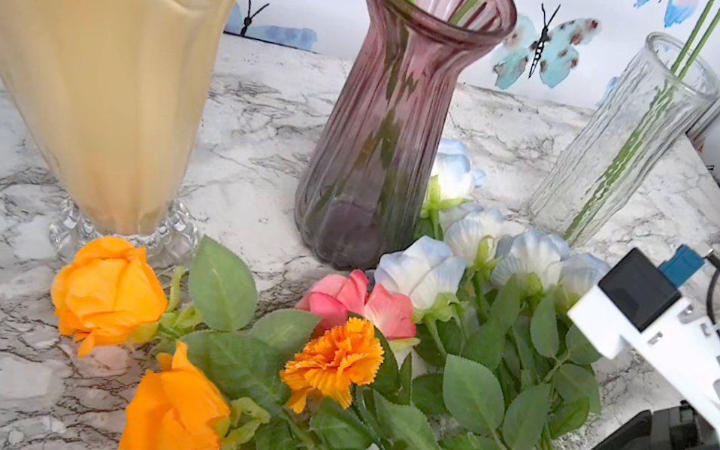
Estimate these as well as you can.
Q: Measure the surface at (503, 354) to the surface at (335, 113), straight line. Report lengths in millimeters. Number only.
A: 204
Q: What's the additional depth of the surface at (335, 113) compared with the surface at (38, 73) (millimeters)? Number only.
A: 128
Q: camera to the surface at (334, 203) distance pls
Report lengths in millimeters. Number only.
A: 395
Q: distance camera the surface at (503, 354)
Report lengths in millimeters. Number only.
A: 362
